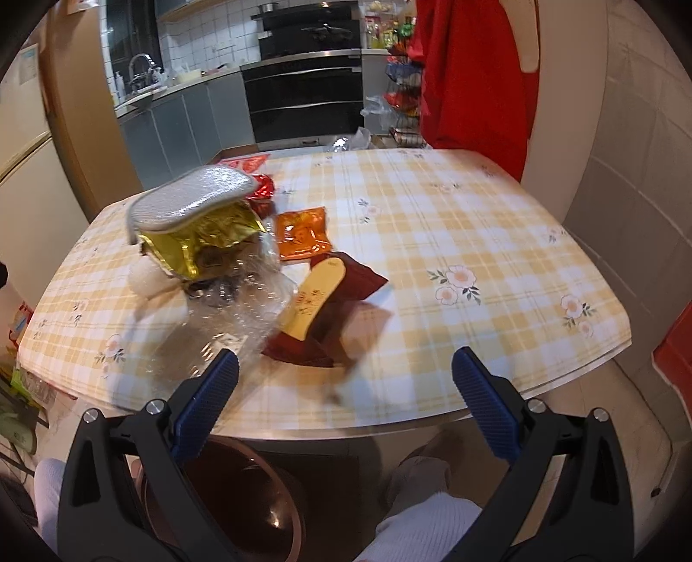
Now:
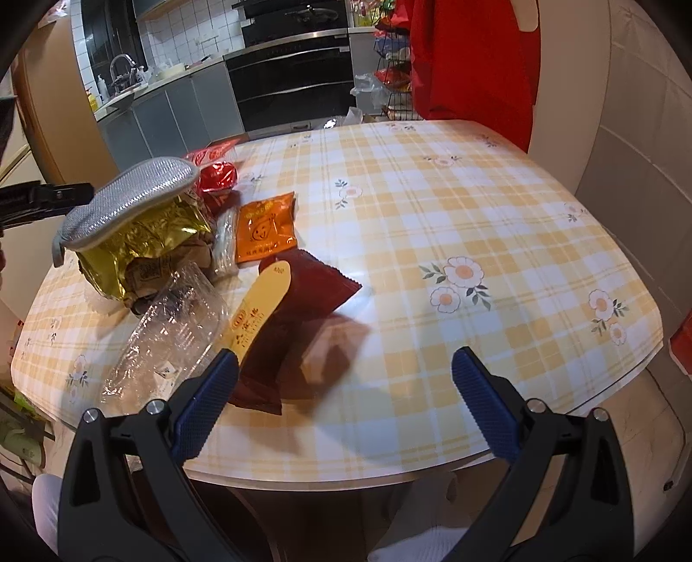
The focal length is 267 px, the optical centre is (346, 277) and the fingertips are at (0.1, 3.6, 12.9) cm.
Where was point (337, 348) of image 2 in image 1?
[367, 326]
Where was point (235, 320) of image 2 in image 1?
[296, 299]
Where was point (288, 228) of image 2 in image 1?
[322, 236]
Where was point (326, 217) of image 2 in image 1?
[353, 229]
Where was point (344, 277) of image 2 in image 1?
[375, 274]
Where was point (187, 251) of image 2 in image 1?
[245, 246]
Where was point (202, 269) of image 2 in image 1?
[260, 261]
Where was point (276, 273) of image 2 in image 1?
[330, 266]
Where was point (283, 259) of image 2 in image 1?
[334, 256]
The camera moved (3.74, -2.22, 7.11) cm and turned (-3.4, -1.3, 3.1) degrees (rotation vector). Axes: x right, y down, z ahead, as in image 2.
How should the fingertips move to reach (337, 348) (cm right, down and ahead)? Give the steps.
In image 1: (367, 326)
Lens distortion: small
Without the rotation = (367, 326) rotated by (3.4, 1.3, -3.1) degrees = (375, 309)
Disparity in y = 309 - 348 = -39 px
Pixels from centre = 309 - 277 = 32 px
Depth = (focal length * move down - pixels from centre * move ahead) / disparity = (267 * (-2.22) - 32 * 7.11) / (-39) = (-592.74 - 227.52) / (-39) = -820.26 / (-39) = 21.0 cm
Right of the camera ≈ -0.8 cm
Down from the camera ≈ 5.8 cm
Offset = (right, down, depth) - fingertips = (-0.8, 5.8, 21.0) - (0.1, 3.6, 12.9) = (-0.9, 2.2, 8.1) cm
Between the fingers? no
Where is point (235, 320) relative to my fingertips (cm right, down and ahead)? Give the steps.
In image 1: (296, 299)
Lens distortion: too large to triangulate
Depth by eye ≈ 17.4 cm
Right of the camera ≈ -7.7 cm
Down from the camera ≈ 3.0 cm
Offset = (right, down, depth) - fingertips = (-7.7, 3.0, 17.4) - (0.1, 3.6, 12.9) = (-7.8, -0.6, 4.5) cm
Between the fingers? no
